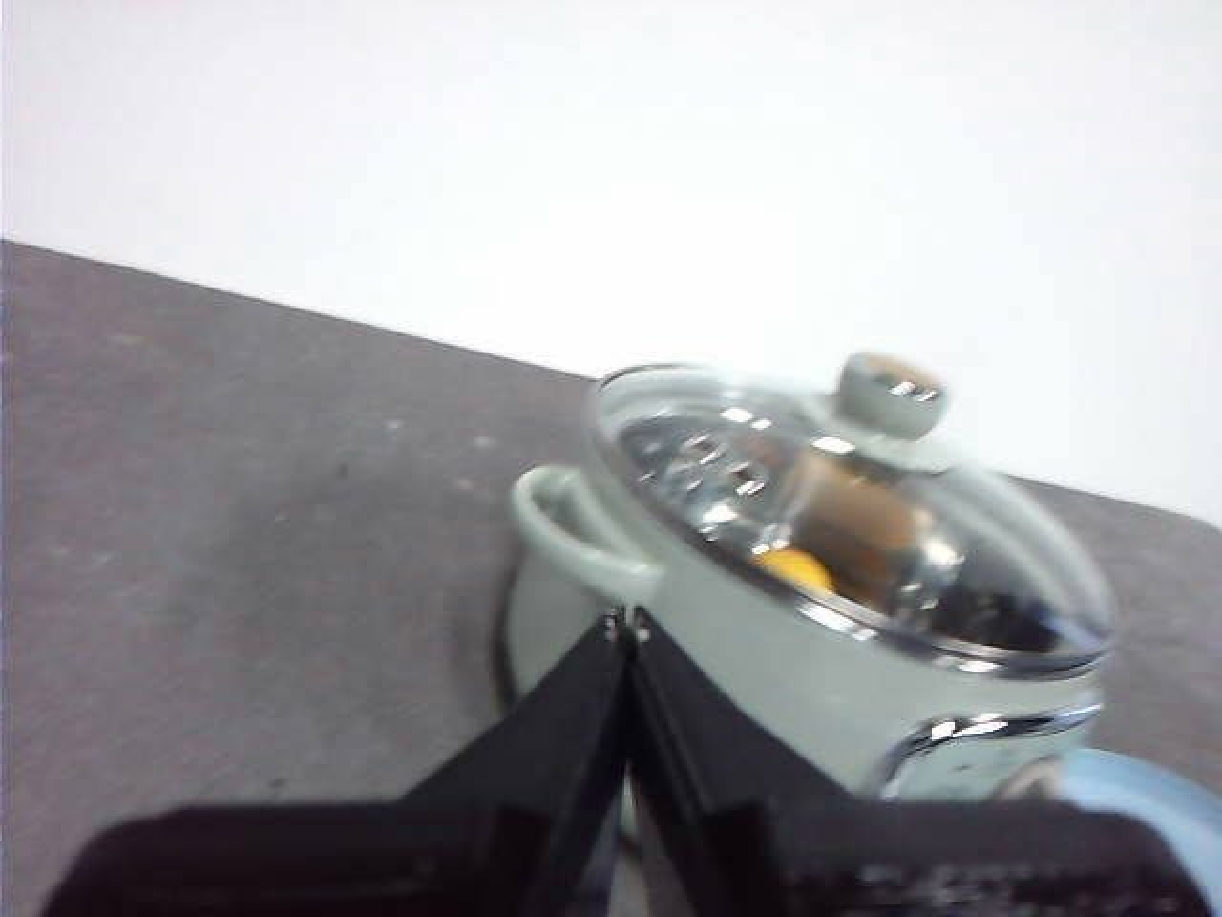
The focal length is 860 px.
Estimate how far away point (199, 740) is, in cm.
32.4
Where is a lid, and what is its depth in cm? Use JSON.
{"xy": [940, 574], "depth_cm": 44.3}
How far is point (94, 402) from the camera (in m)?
0.514
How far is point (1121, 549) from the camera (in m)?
0.874
